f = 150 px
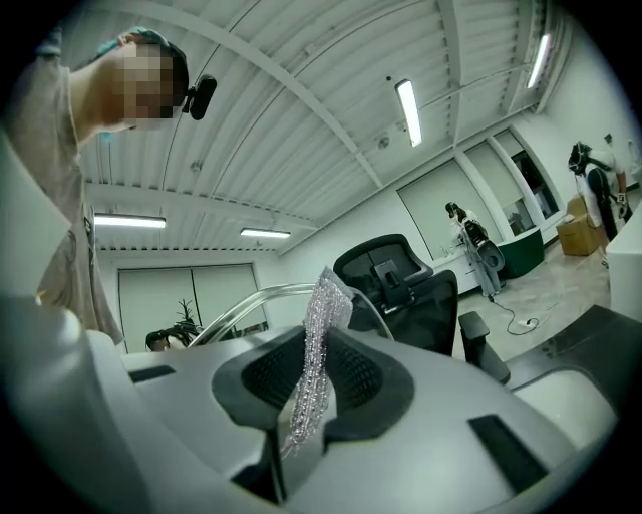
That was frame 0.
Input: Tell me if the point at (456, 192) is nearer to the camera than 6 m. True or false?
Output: True
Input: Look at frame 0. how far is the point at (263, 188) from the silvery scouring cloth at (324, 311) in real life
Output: Straight line: 2.59 m.
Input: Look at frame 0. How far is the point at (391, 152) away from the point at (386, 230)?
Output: Close to 1.62 m.
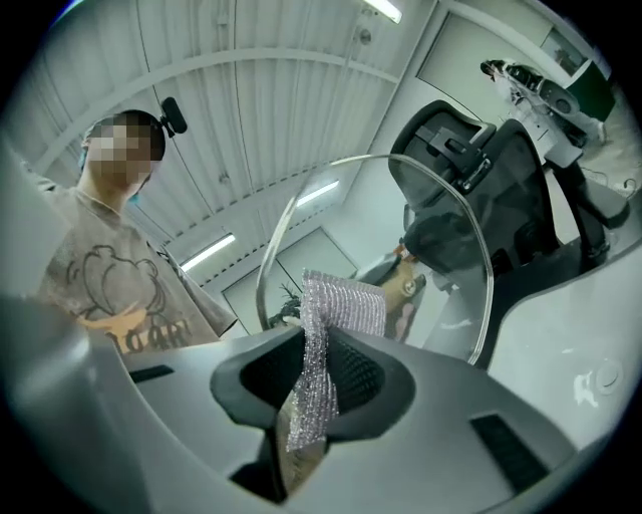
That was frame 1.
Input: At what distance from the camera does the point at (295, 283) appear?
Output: I'd say 4.05 m.
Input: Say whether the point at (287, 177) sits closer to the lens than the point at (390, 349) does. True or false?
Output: False
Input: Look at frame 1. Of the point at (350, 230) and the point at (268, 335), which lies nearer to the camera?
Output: Going with the point at (268, 335).
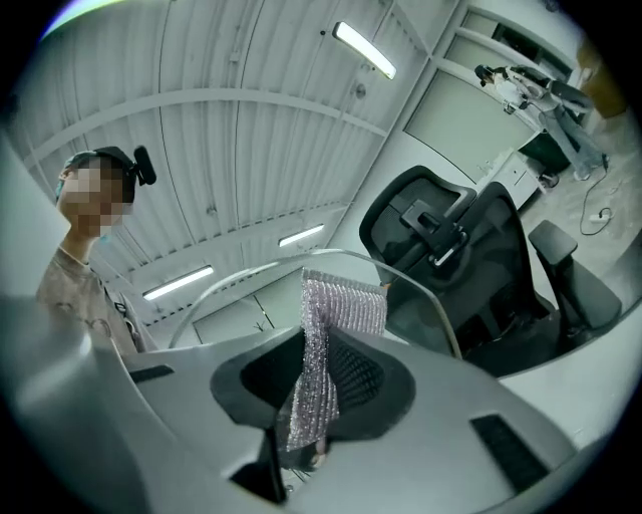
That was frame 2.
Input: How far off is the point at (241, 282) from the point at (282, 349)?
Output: approx 4.11 m
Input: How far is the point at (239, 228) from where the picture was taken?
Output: Close to 2.33 m.
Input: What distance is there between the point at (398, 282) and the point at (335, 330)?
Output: It's about 0.30 m.
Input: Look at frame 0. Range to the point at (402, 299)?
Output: Somewhere near 0.37 m.
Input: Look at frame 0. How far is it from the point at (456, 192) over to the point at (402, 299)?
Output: I get 3.56 m.
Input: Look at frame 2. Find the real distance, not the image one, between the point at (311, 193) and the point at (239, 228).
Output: Roughly 1.51 m in a straight line.
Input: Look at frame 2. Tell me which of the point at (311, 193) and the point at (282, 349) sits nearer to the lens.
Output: The point at (282, 349) is nearer.
